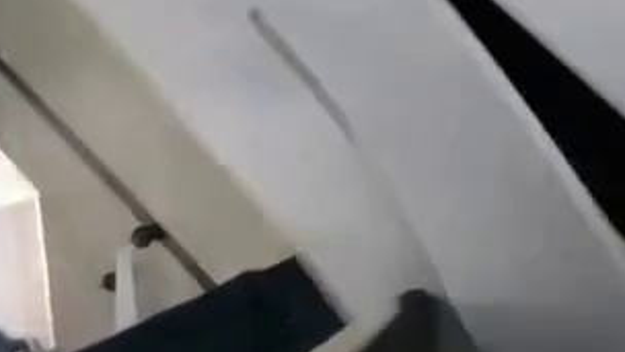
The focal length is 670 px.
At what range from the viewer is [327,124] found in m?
0.105

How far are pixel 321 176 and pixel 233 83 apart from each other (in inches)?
0.94

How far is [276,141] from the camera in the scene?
116 millimetres

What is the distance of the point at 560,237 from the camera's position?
77mm

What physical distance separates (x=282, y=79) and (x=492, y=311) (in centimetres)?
5.0

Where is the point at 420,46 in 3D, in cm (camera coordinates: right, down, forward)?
(1.4, -1.7, 8.7)

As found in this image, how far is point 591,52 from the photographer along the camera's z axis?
0.082 metres

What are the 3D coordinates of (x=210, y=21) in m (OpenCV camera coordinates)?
(-0.016, -0.026, 0.119)

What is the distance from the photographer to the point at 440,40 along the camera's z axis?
85mm

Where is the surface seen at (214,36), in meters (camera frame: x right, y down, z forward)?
(-0.016, -0.024, 0.119)

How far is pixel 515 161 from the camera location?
8.0 cm

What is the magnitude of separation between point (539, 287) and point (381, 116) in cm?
3.2

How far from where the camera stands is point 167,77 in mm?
134

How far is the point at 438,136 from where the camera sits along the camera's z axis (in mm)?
87

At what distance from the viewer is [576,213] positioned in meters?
0.076

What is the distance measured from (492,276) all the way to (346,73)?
3.6 cm
